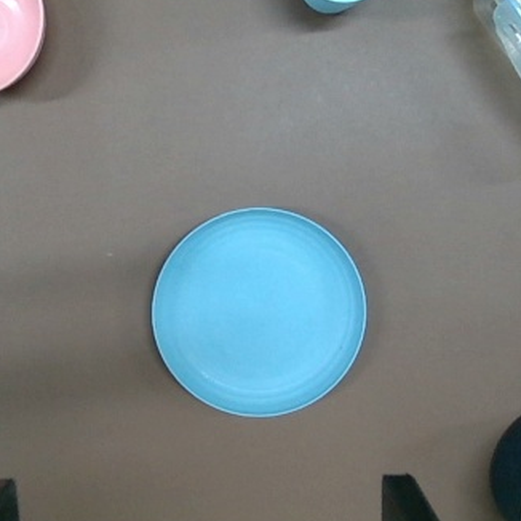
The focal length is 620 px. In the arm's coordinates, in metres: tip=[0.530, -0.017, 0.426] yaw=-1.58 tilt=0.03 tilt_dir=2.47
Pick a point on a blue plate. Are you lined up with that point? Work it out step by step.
Blue plate: pixel (259, 309)
Where the gripper would land: (236, 259)
Offset right in the image ≈ 0.021 m
Offset up in the image ≈ -0.049 m
Image right, in the arm's axes = (cos(yaw), sin(yaw)) = (cos(-1.58), sin(-1.58)) = (-0.009, -1.000)
Image up, in the arm's axes = (-sin(yaw), cos(yaw)) = (1.000, -0.009)
Move = offset right × image right + offset up × image up = 0.021 × (-0.009, -1.000) + (-0.049) × (1.000, -0.009) = (-0.049, -0.021) m
New position = tip + move = (0.530, -0.017) + (-0.049, -0.021) = (0.481, -0.038) m
Length of the move = √((-0.049)² + (-0.021)²) = 0.053 m
Lined up (within 0.02 m)? 0.053 ≥ 0.02, so no
